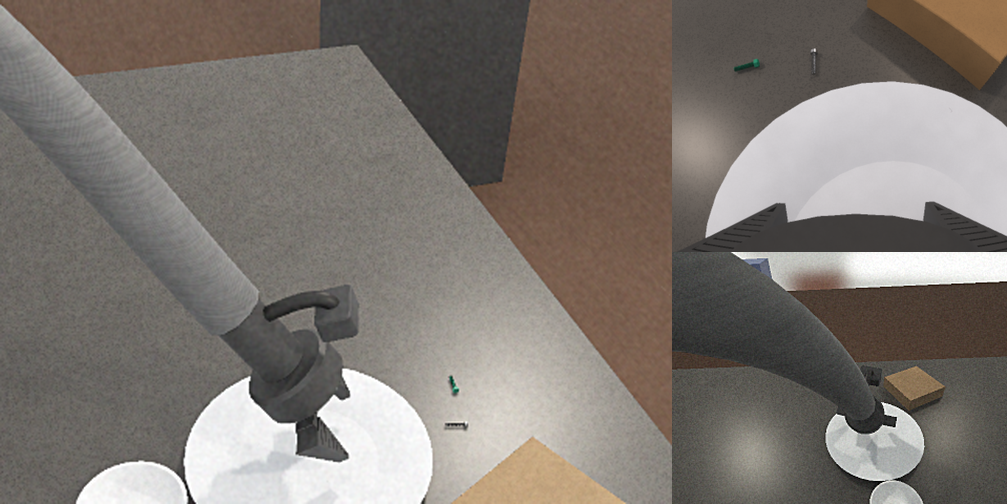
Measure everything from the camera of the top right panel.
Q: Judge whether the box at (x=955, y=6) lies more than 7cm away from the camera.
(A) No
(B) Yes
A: (B)
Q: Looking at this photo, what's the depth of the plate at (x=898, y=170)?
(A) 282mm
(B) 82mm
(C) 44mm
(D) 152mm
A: (D)
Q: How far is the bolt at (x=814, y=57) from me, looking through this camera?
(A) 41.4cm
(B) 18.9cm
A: (B)
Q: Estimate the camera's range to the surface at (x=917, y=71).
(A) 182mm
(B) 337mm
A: (A)
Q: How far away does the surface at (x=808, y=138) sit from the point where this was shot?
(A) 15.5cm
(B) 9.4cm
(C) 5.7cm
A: (A)
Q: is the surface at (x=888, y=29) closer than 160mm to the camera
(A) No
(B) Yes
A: (A)
